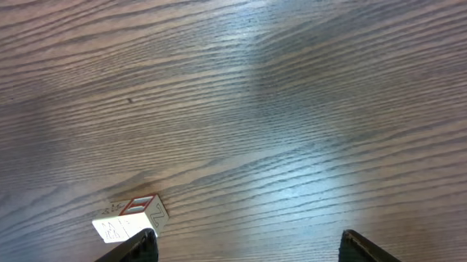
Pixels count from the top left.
**Question:** Is the white block on the left or right of the gripper as seen in the photo?
1) right
2) left
**Answer:** 2)

**Question:** Would a 5cm advance of the TCP along its approach vector fall short of the white block?
1) No
2) Yes
**Answer:** 2)

